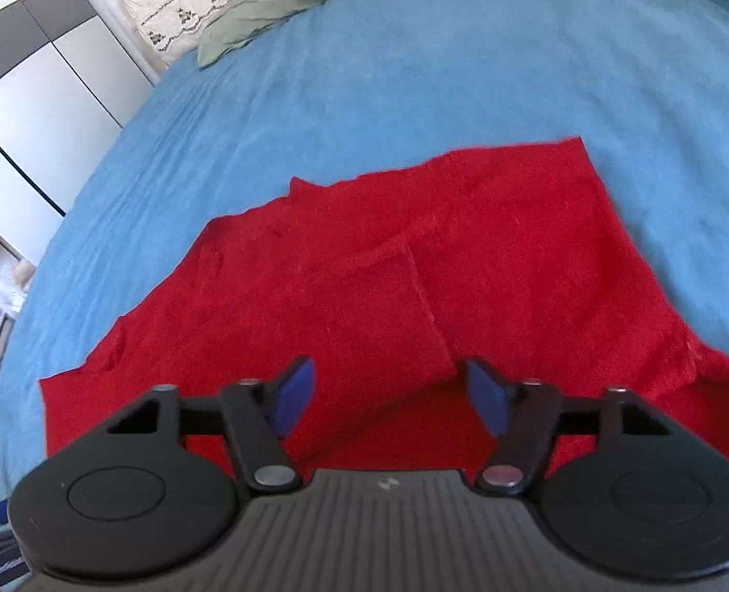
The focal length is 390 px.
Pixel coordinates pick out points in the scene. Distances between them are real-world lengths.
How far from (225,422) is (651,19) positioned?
40.6cm

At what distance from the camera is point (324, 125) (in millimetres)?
282

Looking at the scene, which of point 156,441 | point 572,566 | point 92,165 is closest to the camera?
point 572,566

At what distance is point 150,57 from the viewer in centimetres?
114.0

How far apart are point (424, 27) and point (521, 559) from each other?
436mm

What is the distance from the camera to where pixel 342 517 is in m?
0.051

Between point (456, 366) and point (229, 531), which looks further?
point (456, 366)

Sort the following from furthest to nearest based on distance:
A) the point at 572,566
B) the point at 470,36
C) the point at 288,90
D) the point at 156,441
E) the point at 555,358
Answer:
the point at 288,90 → the point at 470,36 → the point at 555,358 → the point at 156,441 → the point at 572,566

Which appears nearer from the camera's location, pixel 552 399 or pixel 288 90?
pixel 552 399

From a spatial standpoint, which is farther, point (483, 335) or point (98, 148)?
point (98, 148)

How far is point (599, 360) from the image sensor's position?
0.117 m

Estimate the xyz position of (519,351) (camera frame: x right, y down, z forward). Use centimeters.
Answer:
(5.7, 2.1, 13.3)

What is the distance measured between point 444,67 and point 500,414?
0.910ft

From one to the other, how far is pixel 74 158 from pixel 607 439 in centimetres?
139.6

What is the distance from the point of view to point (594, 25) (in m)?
0.223

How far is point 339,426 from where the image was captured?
0.461ft

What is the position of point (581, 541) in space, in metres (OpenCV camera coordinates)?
(0.030, 0.035, 0.039)

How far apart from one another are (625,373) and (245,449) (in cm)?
12.1

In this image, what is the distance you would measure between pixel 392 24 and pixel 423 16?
40 mm

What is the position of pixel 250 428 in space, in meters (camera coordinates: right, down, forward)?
(-0.024, 0.028, 0.075)

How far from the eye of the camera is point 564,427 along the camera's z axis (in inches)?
3.13

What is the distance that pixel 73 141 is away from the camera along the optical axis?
3.014ft

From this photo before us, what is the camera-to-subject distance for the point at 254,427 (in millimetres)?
76
